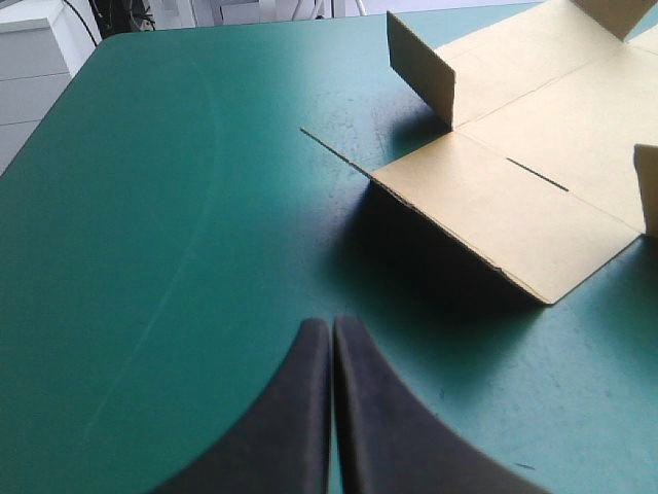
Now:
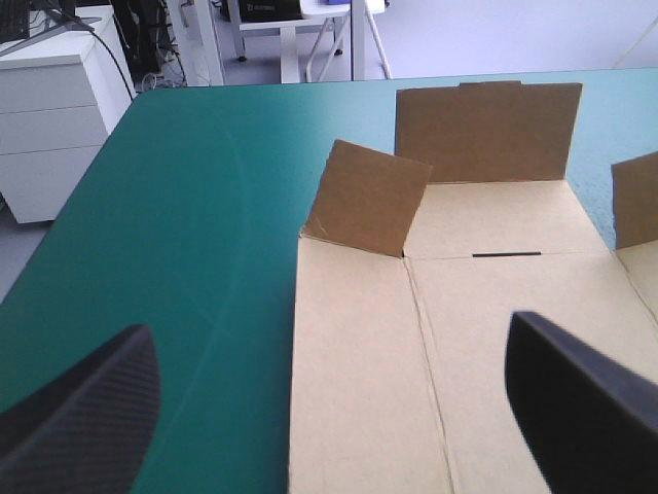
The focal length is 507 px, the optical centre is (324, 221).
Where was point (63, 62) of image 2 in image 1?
[30, 27]
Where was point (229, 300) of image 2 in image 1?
[204, 231]
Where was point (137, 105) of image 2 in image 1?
[101, 50]
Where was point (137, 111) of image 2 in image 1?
[101, 56]
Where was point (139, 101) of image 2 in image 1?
[103, 46]
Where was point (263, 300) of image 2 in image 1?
[241, 230]
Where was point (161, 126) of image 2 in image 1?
[129, 67]
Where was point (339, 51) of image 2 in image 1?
[320, 17]
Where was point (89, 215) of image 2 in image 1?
[51, 155]
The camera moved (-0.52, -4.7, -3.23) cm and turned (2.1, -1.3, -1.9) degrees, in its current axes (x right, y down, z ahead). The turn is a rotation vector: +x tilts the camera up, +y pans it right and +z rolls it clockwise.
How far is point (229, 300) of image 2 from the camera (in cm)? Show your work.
Match in image 1: (204, 231)
Lens distortion: small
With the camera's turn undone = (204, 231) rotated by (-2.1, 1.3, 1.9) degrees = (215, 246)
Disparity in y = 246 − 300 = -54 px
Pixels from centre = 246 − 221 = 25 px
Depth = (focal length × move down − pixels from centre × move ahead) / disparity = (507 × (-4.7) − 25 × (-3.23)) / (-54) = (-2382.9 − (-80.75)) / (-54) = -2302.15 / (-54) = 42.6 cm
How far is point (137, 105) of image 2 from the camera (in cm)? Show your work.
Match in image 1: (101, 50)
Lens distortion: small
With the camera's turn undone = (101, 50) rotated by (-2.1, 1.3, 1.9) degrees = (122, 65)
Disparity in y = 65 − 105 = -40 px
Pixels from centre = 65 − 221 = -156 px
Depth = (focal length × move down − pixels from centre × move ahead) / disparity = (507 × (-4.7) − (-156) × (-3.23)) / (-40) = (-2382.9 − 503.88) / (-40) = -2886.78 / (-40) = 72.2 cm
